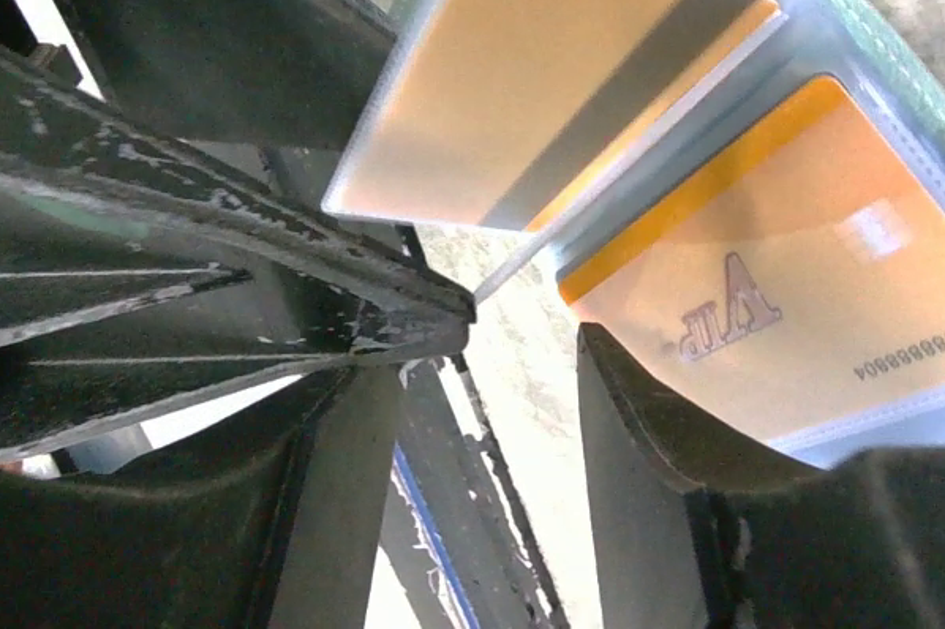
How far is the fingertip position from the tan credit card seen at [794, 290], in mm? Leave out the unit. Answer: 64
